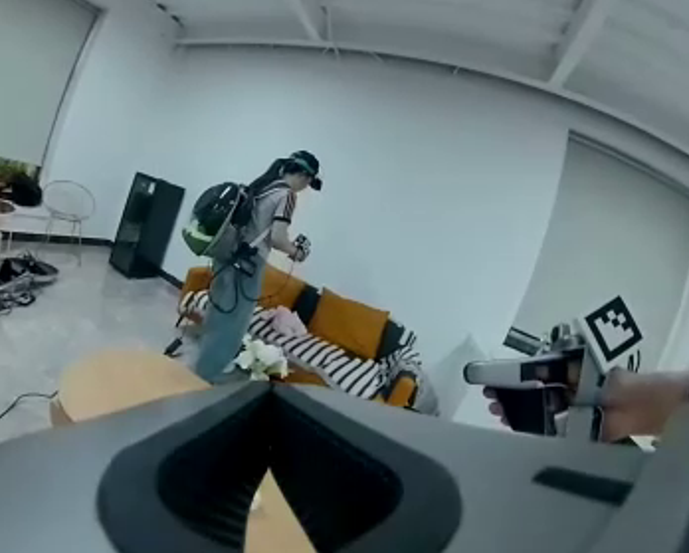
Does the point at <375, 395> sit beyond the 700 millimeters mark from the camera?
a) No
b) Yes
b

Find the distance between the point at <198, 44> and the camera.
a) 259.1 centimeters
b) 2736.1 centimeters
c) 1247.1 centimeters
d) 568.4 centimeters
a

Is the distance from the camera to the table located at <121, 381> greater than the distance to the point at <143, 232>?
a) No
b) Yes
a

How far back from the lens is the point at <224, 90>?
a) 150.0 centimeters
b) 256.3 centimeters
b

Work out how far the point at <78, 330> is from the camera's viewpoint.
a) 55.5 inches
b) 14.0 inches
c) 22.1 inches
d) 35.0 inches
a

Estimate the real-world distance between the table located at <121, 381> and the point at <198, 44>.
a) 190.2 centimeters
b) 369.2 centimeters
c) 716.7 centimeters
b

